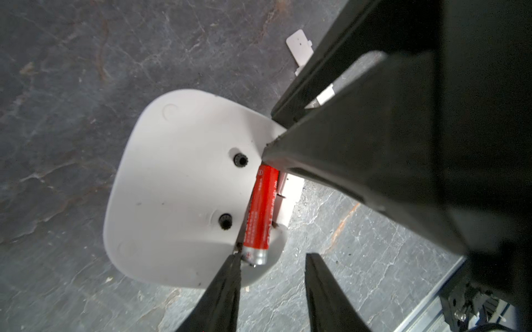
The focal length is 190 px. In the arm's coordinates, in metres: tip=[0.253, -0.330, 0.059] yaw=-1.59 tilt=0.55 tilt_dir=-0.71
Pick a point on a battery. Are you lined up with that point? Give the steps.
Battery: at (260, 210)
Spot straight below the gripper: (266, 263)
Offset right in the image: about -0.004 m
Offset up in the image: about 0.027 m
Image right, in the arm's axes = (cos(yaw), sin(yaw)) = (cos(-1.59), sin(-1.59)) = (-0.019, -1.000)
Image up, in the arm's axes = (-sin(yaw), cos(yaw)) = (1.000, -0.019)
Move = offset right * image right + offset up * image up = -0.004 * (-0.019, -1.000) + 0.027 * (1.000, -0.019) = (0.027, 0.003) m
Goal = tip + move = (0.253, -0.330) + (0.027, 0.003) = (0.280, -0.327) m
Distance to move = sqrt(0.027^2 + 0.003^2) = 0.027 m
Lined up (within 0.02 m)? 0.027 >= 0.02, so no
